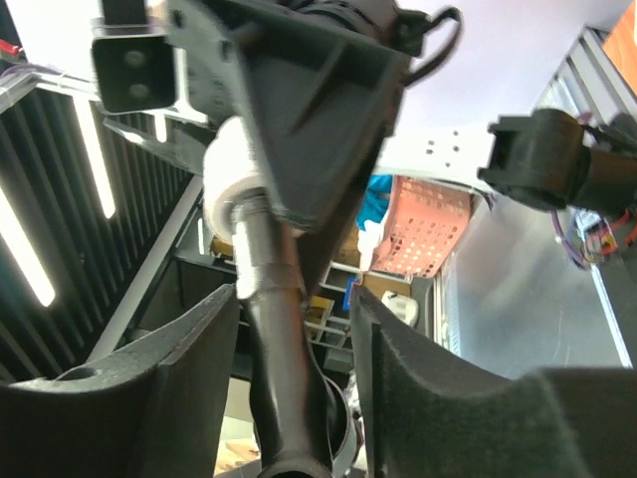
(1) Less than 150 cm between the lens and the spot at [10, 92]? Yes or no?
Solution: yes
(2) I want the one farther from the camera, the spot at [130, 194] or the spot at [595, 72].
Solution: The spot at [130, 194] is more distant.
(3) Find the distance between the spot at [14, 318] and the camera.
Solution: Estimated at 270.2 cm.
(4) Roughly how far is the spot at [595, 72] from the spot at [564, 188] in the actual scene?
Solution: That's roughly 27.2 cm.
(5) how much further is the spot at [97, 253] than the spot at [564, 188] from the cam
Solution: The gap is 306.0 cm.
